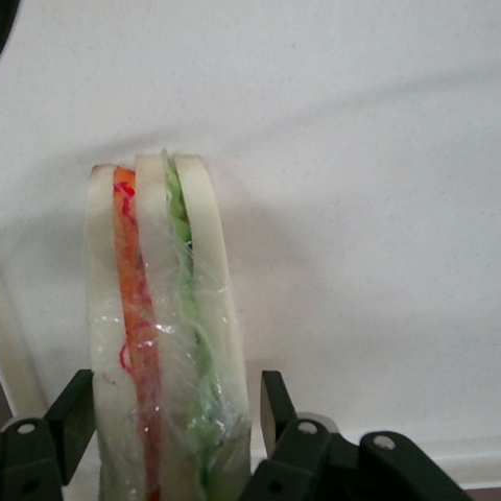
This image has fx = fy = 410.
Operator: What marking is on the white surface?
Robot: Fine, faint speckles
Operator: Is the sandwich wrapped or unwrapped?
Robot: The sandwich is wrapped in clear plastic.
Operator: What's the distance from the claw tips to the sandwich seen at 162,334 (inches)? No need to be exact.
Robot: Approximately 2 inches
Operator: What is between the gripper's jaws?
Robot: A sandwich is between the gripper's jaws.
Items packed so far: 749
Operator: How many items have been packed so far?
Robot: 749 items
